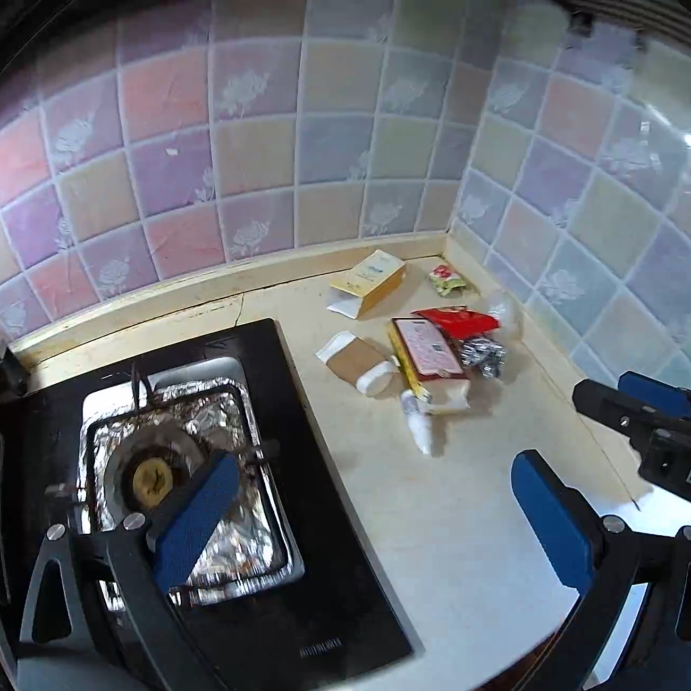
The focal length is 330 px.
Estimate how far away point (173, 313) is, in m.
0.393
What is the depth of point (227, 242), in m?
0.368
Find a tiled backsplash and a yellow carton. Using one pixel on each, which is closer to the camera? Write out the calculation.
Tiled backsplash: pixel (639, 238), depth ≈ 23.5 cm
Yellow carton: pixel (379, 274), depth ≈ 42.2 cm
Depths: 23.5 < 42.2
Closer: tiled backsplash
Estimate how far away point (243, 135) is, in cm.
27.3
